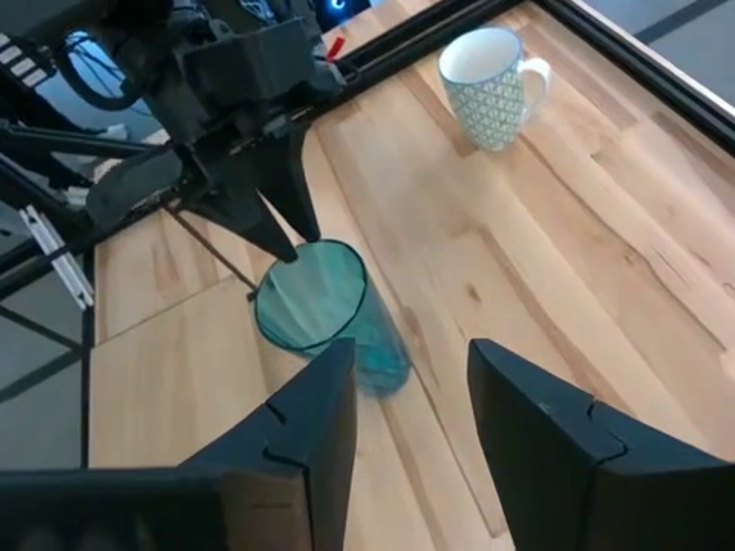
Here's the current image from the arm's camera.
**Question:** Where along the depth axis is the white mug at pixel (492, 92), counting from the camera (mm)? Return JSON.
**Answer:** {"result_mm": 492}

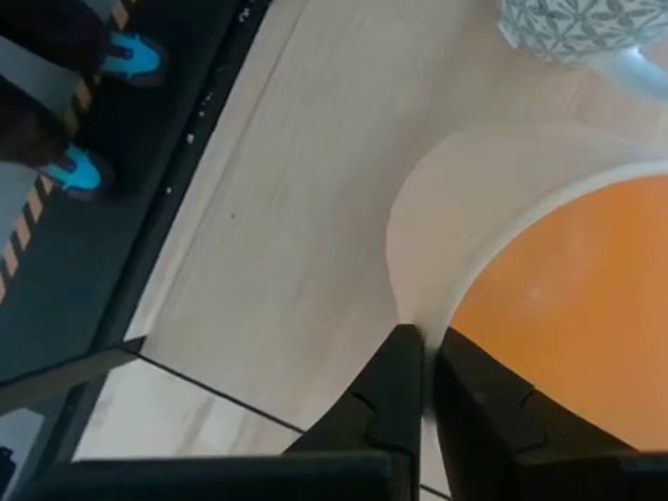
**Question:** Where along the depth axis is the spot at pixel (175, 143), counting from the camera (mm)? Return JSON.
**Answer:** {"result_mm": 255}

